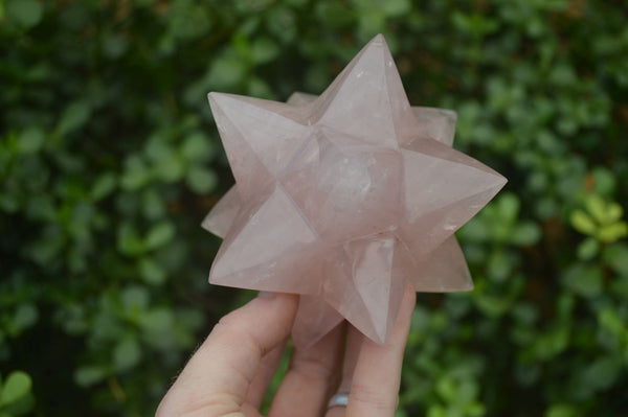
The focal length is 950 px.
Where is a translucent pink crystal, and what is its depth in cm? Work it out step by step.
Position in the image: (345, 198)
Endpoints: (203, 221), (502, 177)
Size in the image = sqrt((502 - 203)**2 + (221 - 177)**2) = 302 px
True size ~ 10.0 cm
Depth = focal length * true size / size in the image = 950 * 10.0 / 302 = 31.5 cm
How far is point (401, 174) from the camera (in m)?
0.315
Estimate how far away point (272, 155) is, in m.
0.321
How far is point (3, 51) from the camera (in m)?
0.422
